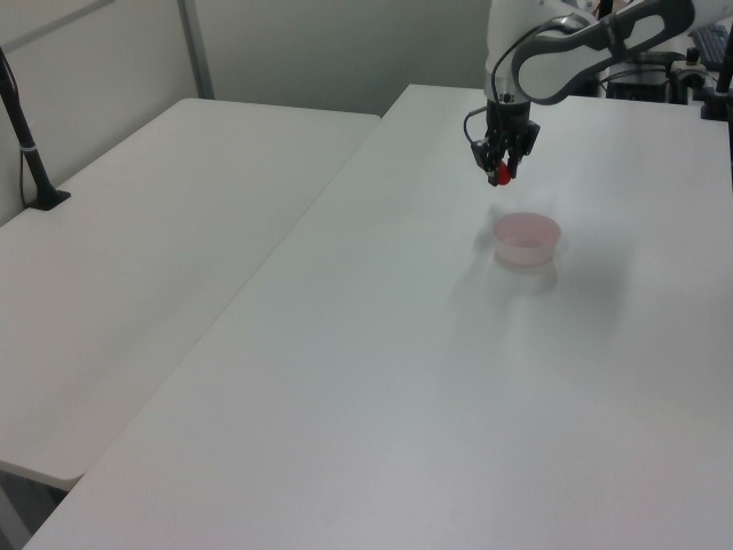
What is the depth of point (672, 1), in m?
0.90
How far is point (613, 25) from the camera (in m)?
0.94
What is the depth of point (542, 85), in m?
1.02
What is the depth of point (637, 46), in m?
0.94
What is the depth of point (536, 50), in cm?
100.6
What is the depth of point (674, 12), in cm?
90.5
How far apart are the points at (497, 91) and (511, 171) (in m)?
0.20
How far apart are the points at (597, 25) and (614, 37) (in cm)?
3.1
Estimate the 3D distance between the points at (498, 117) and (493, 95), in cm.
4.3
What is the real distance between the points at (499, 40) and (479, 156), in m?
0.22
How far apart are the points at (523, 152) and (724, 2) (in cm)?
45.0
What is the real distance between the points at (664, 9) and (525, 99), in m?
0.29
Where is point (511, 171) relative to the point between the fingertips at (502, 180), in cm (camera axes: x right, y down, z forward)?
1.7, -1.7, -0.2
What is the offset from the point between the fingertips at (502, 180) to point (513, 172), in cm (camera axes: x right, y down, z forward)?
2.0, -1.4, -0.7
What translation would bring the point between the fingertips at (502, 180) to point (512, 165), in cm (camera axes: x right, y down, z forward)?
1.7, -2.6, -1.2
